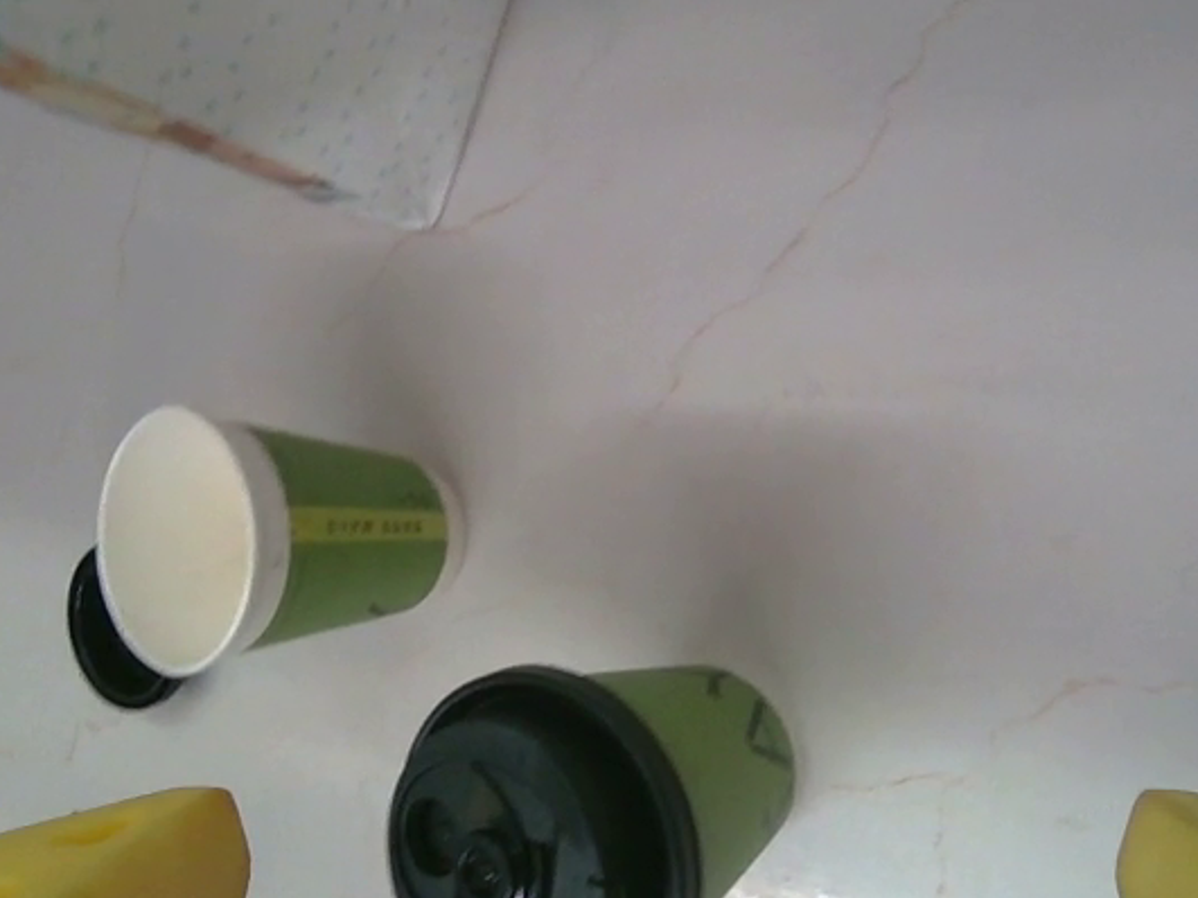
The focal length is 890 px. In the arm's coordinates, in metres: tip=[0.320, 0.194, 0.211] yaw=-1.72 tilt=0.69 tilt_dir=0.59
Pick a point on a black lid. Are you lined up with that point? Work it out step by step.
Black lid: pixel (542, 829)
Going straight down, the gripper lands at: (997, 644)
Error right in the image ~ -0.078 m
Error up in the image ~ -0.035 m
Image right, in the arm's axes = (cos(yaw), sin(yaw)) = (cos(-1.72), sin(-1.72)) = (-0.149, -0.989)
Image up, in the arm's axes = (-sin(yaw), cos(yaw)) = (0.989, -0.149)
Move = error right * image right + error up * image up = -0.078 * (-0.149, -0.989) + (-0.035) * (0.989, -0.149) = (-0.023, 0.082) m
Target = tip + move = (0.320, 0.194) + (-0.023, 0.082) = (0.297, 0.276) m
Length of the move = sqrt((-0.023)**2 + 0.082**2) = 0.085 m
Lined up (within 0.02 m)? 0.085 >= 0.02, so no
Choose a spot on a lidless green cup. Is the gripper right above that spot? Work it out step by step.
Lidless green cup: pixel (247, 535)
Going straight down, the gripper lands at: (997, 644)
Error right in the image ~ -0.200 m
Error up in the image ~ 0.032 m
Image right, in the arm's axes = (cos(yaw), sin(yaw)) = (cos(-1.72), sin(-1.72)) = (-0.149, -0.989)
Image up, in the arm's axes = (-sin(yaw), cos(yaw)) = (0.989, -0.149)
Move = error right * image right + error up * image up = -0.200 * (-0.149, -0.989) + 0.032 * (0.989, -0.149) = (0.061, 0.193) m
Target = tip + move = (0.320, 0.194) + (0.061, 0.193) = (0.381, 0.387) m
Length of the move = sqrt(0.061**2 + 0.193**2) = 0.202 m
Lined up (within 0.02 m)? 0.202 >= 0.02, so no
